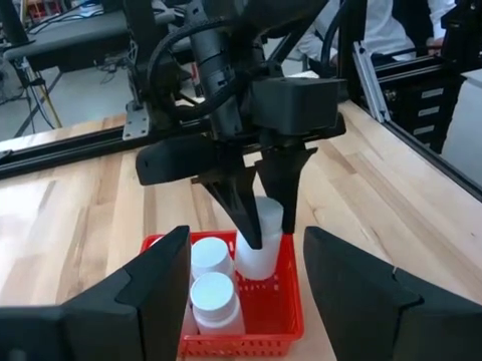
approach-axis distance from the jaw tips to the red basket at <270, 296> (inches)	7.7
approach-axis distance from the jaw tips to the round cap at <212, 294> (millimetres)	131
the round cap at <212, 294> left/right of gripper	left
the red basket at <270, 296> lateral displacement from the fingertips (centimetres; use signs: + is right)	4.6
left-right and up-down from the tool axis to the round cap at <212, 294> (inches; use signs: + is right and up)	[-0.6, -5.0]
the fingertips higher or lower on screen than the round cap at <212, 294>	higher
